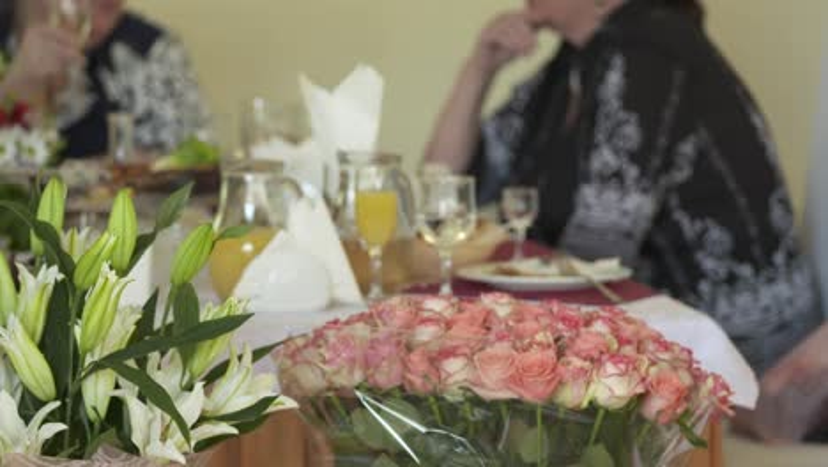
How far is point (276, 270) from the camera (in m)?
2.504
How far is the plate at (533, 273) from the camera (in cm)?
287.6
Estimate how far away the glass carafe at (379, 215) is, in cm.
273.1
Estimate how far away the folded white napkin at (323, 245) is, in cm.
259.6
